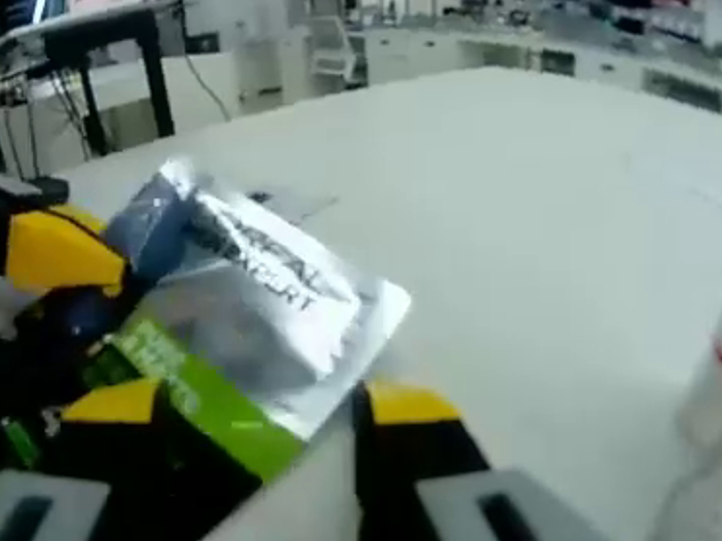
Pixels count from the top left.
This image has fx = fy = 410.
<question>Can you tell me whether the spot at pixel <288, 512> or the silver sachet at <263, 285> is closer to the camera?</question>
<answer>the spot at pixel <288, 512></answer>
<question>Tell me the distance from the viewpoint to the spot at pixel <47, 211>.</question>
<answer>~12.8 cm</answer>
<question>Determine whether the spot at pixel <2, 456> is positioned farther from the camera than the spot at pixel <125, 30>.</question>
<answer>no</answer>
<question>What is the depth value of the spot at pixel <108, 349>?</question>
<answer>~12.9 cm</answer>
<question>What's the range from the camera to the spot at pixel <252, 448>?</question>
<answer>~11.3 cm</answer>
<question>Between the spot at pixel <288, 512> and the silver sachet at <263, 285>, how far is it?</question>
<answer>~8.5 cm</answer>
